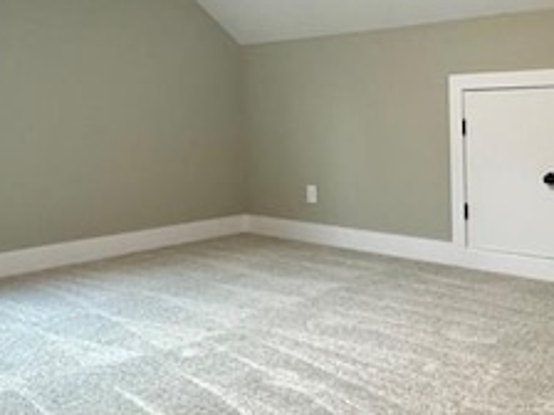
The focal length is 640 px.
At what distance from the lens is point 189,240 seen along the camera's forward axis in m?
4.90

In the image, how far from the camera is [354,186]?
4433 millimetres

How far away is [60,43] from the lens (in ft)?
13.7

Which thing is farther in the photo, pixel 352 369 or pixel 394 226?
pixel 394 226

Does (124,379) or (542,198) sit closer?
(124,379)

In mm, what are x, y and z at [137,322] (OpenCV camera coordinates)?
(-613, 508, 3097)

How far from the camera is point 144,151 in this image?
465cm

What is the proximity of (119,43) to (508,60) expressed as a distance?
2.60 metres

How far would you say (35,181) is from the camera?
4.19 meters

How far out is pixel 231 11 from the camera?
15.5 feet

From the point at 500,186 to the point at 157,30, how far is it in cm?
265

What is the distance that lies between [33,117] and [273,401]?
2.73 m

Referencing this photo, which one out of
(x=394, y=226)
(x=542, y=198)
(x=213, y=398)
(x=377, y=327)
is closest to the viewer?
(x=213, y=398)

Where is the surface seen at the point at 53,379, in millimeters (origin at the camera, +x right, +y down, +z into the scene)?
(-780, 600, 2495)

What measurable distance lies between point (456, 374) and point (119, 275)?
2.30 m

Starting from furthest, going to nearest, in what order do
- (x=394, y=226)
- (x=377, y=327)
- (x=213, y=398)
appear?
(x=394, y=226), (x=377, y=327), (x=213, y=398)

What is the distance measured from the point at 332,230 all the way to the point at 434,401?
2.56 m

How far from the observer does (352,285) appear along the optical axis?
139 inches

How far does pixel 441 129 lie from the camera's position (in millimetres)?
3891

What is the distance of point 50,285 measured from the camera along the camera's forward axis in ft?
12.5

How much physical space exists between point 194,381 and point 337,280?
1.43 m

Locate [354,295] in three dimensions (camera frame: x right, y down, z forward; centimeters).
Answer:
(42, 44, 335)

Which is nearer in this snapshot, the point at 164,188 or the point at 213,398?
the point at 213,398
